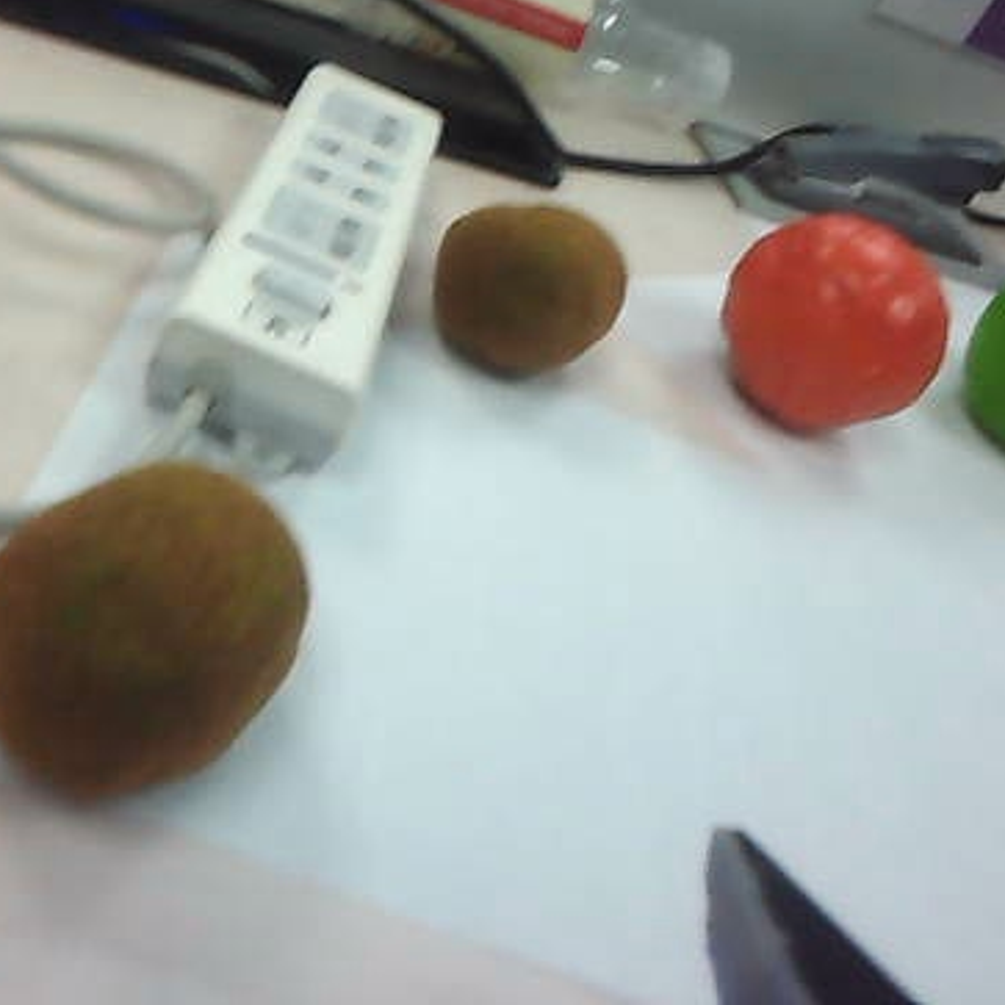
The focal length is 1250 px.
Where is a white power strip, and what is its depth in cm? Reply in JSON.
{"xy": [278, 325], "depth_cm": 33.5}
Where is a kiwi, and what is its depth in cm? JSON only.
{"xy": [137, 618], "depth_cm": 22.6}
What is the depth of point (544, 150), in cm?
57.4
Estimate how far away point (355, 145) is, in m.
0.440
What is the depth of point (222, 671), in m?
0.233
